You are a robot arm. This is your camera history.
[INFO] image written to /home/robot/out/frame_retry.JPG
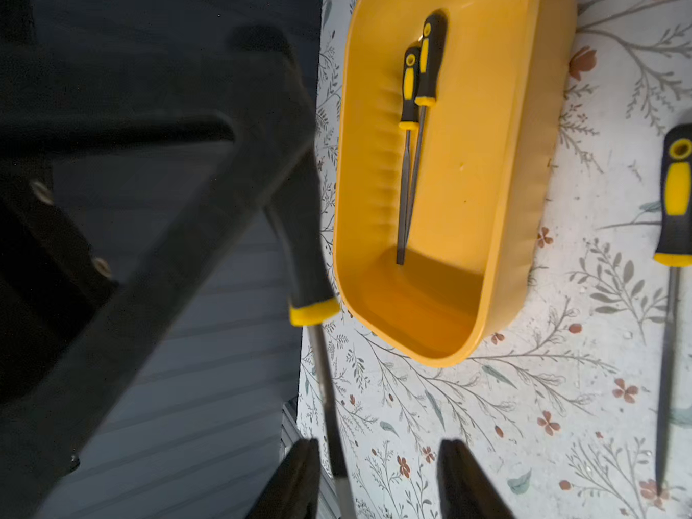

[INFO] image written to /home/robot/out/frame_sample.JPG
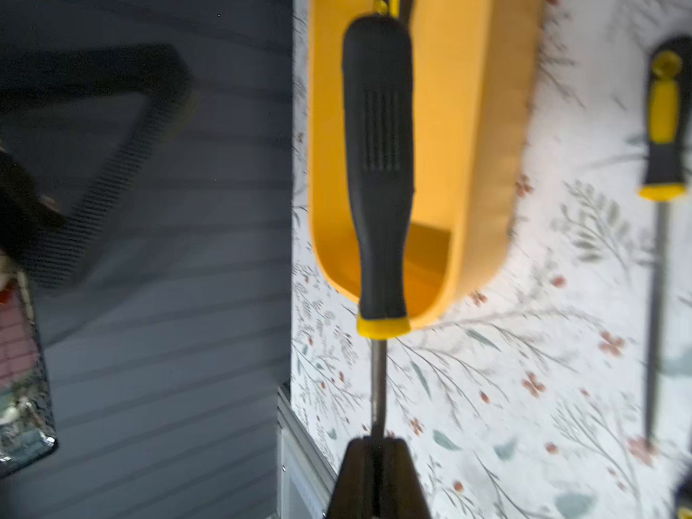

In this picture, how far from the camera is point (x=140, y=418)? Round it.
Approximately 20 in.

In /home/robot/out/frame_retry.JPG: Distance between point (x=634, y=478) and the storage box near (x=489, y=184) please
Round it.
Approximately 7 in.

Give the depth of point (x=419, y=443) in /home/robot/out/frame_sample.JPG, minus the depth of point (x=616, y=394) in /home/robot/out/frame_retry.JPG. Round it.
5 in.

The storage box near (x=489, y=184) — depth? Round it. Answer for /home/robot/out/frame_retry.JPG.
Approximately 10 in.

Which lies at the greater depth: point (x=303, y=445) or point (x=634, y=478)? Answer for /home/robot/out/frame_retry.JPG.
Point (x=634, y=478).

